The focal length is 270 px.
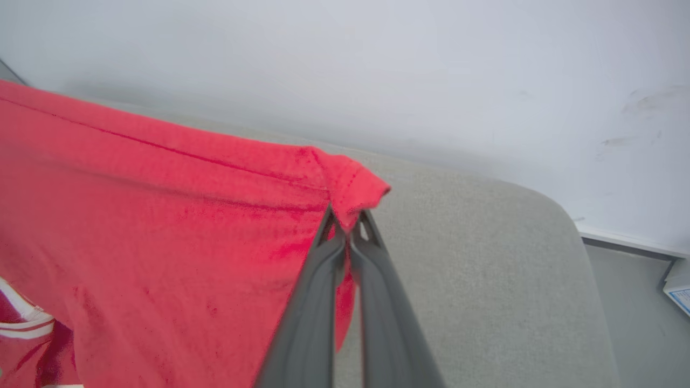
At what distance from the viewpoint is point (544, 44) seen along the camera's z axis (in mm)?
371

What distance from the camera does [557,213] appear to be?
0.42m

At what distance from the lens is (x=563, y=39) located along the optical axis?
1.180 ft

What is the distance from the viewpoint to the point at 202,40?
0.46m

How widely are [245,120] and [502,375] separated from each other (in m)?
0.61

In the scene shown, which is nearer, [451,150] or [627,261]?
[451,150]

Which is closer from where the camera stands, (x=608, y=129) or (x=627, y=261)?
(x=608, y=129)

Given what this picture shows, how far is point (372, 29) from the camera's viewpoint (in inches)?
15.63

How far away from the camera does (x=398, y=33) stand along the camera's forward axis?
0.40 m

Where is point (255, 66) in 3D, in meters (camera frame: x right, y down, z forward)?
(-0.162, -0.225, 0.477)

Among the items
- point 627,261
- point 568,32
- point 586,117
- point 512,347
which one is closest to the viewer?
point 512,347

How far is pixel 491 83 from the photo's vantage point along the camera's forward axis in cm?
42.8

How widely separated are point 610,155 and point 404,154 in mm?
395

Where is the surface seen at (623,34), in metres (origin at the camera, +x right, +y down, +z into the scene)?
(0.384, -0.214, 0.339)

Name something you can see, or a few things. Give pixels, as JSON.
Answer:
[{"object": "garment", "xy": [161, 226]}]

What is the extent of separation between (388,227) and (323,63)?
0.30 meters

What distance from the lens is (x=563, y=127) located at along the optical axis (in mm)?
467

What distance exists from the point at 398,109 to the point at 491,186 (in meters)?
0.21
